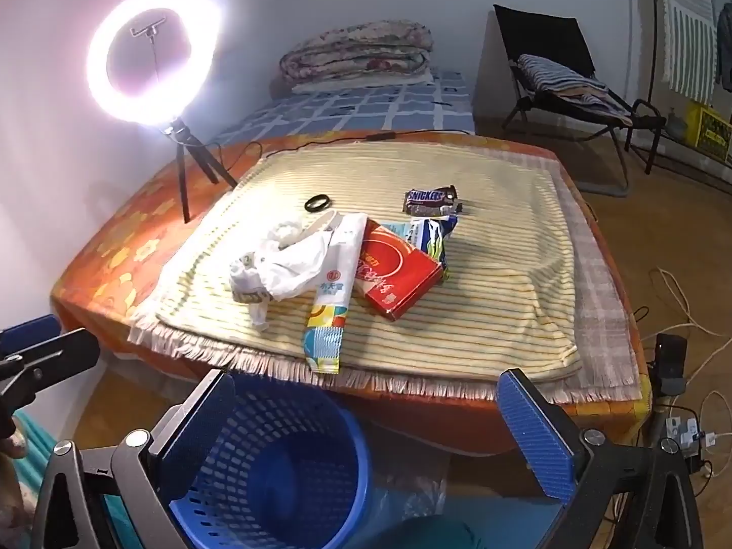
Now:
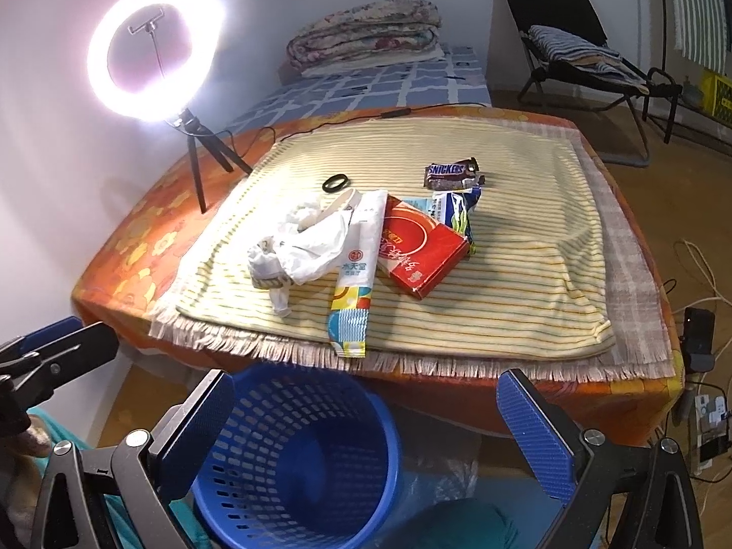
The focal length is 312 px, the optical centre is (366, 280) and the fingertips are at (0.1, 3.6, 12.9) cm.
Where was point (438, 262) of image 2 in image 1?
[412, 286]
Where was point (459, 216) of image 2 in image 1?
[435, 242]
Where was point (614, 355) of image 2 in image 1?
[580, 379]
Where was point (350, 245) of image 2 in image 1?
[328, 266]
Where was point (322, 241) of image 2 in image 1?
[302, 260]
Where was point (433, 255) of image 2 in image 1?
[408, 279]
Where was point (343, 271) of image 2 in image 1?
[321, 290]
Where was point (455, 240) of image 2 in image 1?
[429, 265]
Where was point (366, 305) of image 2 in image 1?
[341, 324]
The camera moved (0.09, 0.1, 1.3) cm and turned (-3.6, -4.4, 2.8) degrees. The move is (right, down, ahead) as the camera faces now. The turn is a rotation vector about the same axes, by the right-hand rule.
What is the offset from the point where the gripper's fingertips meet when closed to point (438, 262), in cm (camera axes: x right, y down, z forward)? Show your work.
Same point in image 1: (412, 286)
Lens distortion: small
Without the rotation = (412, 286) rotated by (3.6, 4.4, -2.8) degrees = (437, 263)
Parallax in x = 437 - 438 = -1 px, too small to triangulate
Depth by eye ~ 29.5 cm
Right of the camera = (x - centre x) * depth / focal length = (438 - 366) * 29.5 / 312 = 6.8 cm
Down from the camera = (y - centre y) * depth / focal length = (262 - 280) * 29.5 / 312 = -1.7 cm
Offset = (right, down, depth) - fingertips = (6.8, -1.7, 29.5) - (0.1, 3.6, 12.9) = (6.7, -5.3, 16.6) cm
If I closed now, would that point be between the fingertips? no
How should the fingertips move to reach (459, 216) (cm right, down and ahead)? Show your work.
Same point in image 1: (435, 242)
Lens distortion: small
Without the rotation = (435, 242) rotated by (3.6, 4.4, -2.8) degrees = (459, 217)
Parallax in y = 217 - 216 = 1 px, too small to triangulate
Depth by eye ~ 33.2 cm
Right of the camera ~ 10.4 cm
Down from the camera ~ -7.2 cm
Offset = (right, down, depth) - fingertips = (10.4, -7.2, 33.2) - (0.1, 3.6, 12.9) = (10.3, -10.8, 20.3) cm
If I closed now, would that point be between the fingertips? no
